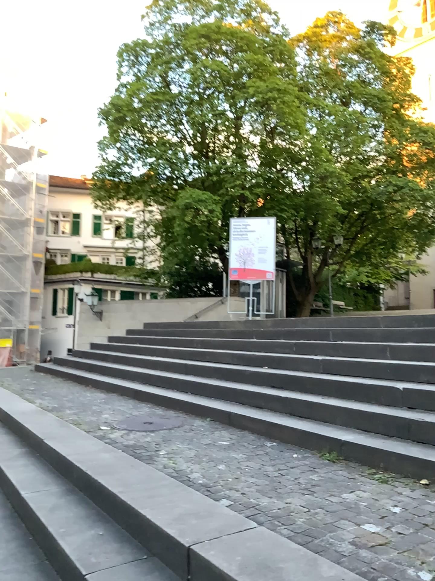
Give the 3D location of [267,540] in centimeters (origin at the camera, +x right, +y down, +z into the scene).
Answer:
(20, 100, 189)

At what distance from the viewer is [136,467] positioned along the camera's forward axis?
2.86 meters

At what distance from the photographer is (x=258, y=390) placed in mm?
4789

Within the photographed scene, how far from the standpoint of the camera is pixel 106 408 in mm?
4871

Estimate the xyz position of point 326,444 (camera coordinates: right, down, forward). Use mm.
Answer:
(757, 1107, 3332)

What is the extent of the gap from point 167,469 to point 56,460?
3.54ft

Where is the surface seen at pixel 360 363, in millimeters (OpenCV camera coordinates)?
(1311, 719, 4406)

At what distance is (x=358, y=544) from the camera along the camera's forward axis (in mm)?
1880

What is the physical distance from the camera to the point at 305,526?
2057 mm

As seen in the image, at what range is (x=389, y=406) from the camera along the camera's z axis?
11.6 ft

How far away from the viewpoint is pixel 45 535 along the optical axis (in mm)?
2453

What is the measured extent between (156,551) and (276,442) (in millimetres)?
1746

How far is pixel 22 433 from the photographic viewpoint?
14.1 ft

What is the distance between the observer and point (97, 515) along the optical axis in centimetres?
253

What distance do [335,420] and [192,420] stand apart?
4.69ft
